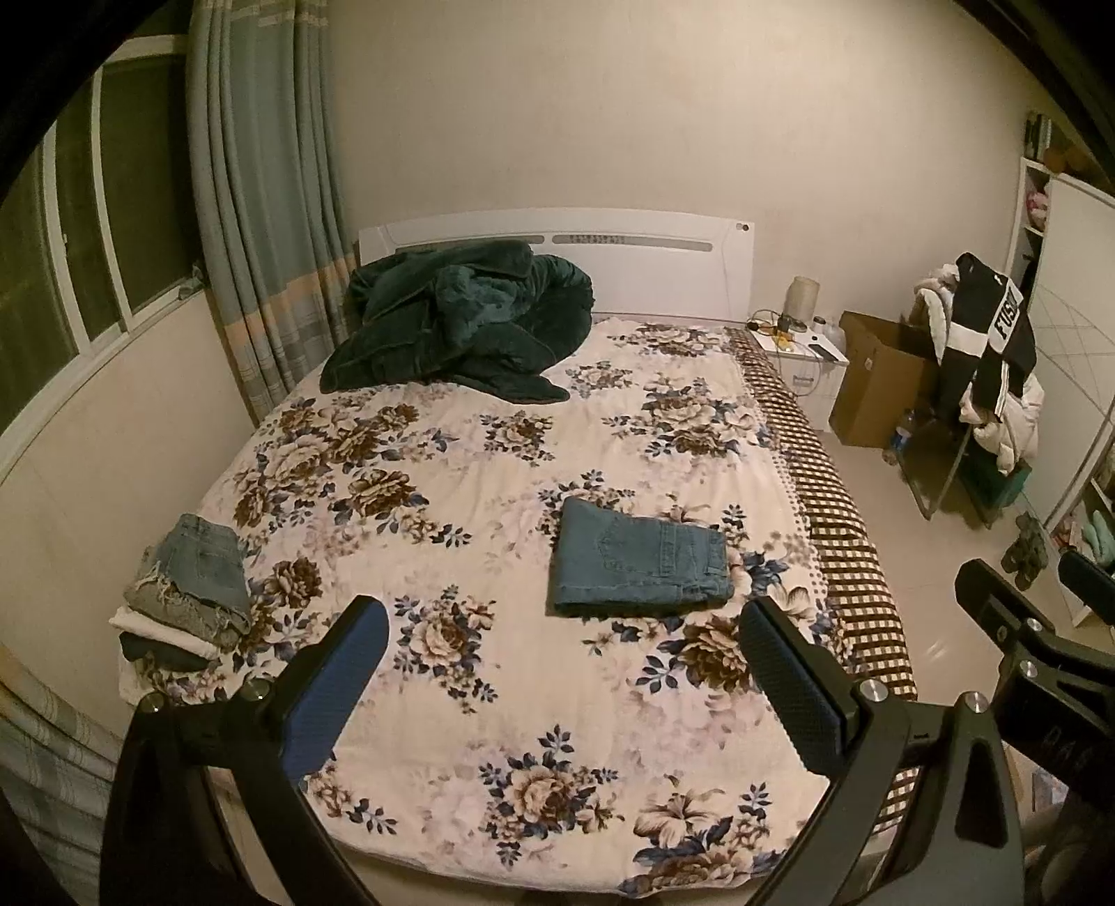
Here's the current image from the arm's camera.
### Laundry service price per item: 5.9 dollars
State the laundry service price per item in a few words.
5.9 dollars

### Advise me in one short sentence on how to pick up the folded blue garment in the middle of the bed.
Grip it firmly through all its layers and lift it level so it stays folded.

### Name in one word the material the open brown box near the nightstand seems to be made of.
Cardboard

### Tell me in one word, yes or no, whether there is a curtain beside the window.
Yes

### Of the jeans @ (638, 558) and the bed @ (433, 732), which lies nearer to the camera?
The bed.

